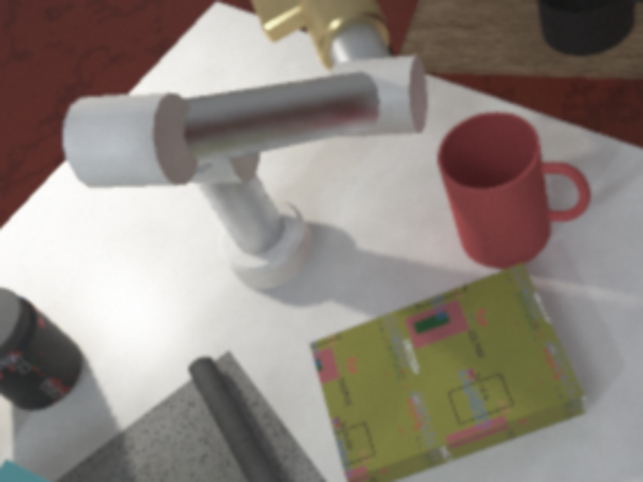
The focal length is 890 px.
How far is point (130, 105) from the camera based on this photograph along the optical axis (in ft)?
2.011

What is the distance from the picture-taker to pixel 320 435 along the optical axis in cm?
73.4

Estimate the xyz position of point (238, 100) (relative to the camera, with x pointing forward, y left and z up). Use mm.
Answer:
(671, 61, 103)

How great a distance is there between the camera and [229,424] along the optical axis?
2.417ft

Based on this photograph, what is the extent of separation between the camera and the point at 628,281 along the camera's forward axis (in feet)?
2.398

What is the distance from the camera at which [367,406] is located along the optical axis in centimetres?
70.0

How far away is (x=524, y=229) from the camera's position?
2.411 ft

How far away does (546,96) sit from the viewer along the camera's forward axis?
1864 millimetres

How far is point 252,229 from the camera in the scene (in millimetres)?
794

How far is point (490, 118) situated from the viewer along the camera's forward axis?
0.738m
